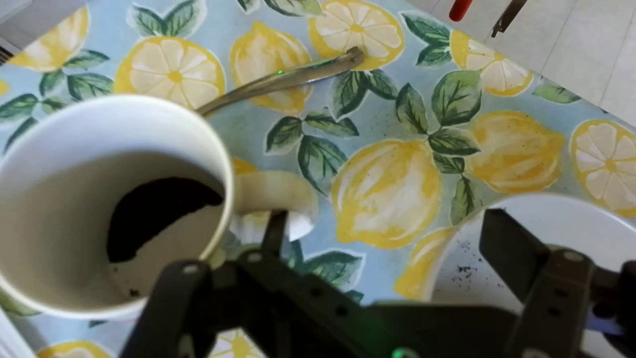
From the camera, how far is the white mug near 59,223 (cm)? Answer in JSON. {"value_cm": 15.2}
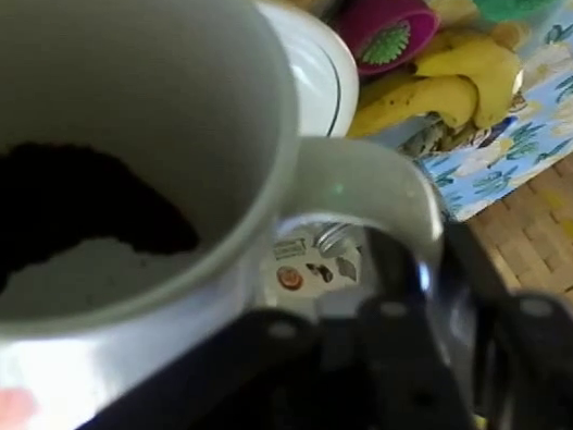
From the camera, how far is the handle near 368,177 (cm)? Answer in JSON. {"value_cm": 16.0}
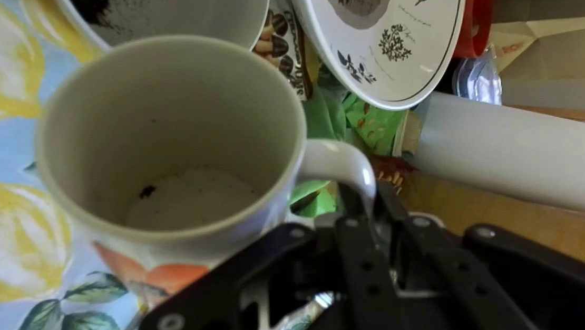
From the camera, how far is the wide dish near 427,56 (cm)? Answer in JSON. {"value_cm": 49.0}
